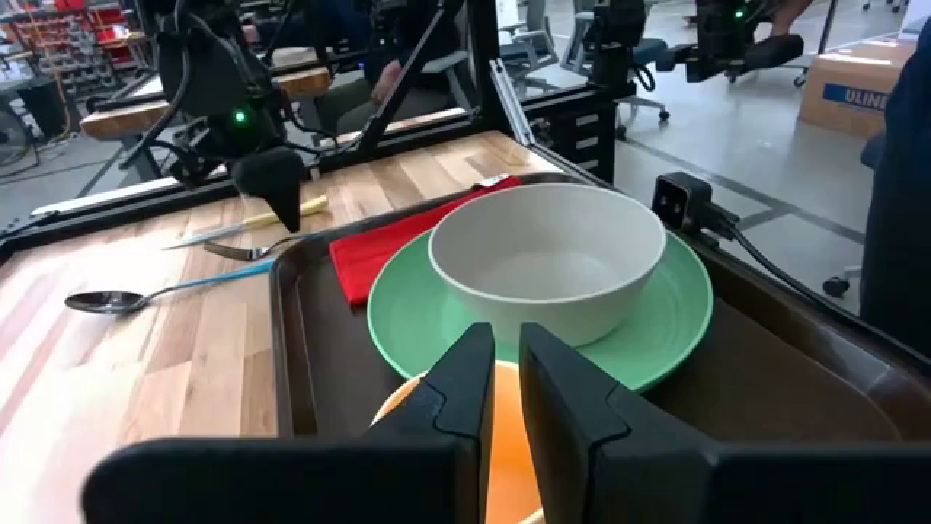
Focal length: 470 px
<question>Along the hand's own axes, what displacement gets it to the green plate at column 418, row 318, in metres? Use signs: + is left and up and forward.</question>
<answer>[0.052, -0.116, 0.251]</answer>
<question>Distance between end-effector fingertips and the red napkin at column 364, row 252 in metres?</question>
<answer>0.406</answer>
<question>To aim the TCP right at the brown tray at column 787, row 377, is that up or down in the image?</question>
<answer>down</answer>
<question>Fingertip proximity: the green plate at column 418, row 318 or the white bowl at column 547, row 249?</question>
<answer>green plate</answer>
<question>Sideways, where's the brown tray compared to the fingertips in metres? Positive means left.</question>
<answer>-0.196</answer>
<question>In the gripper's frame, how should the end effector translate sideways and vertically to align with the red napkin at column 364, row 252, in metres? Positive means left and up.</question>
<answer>[0.121, -0.101]</answer>
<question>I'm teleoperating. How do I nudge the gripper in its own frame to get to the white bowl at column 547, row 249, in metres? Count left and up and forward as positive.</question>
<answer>[-0.061, -0.078, 0.315]</answer>
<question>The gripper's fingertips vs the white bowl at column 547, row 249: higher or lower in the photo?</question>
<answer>lower</answer>
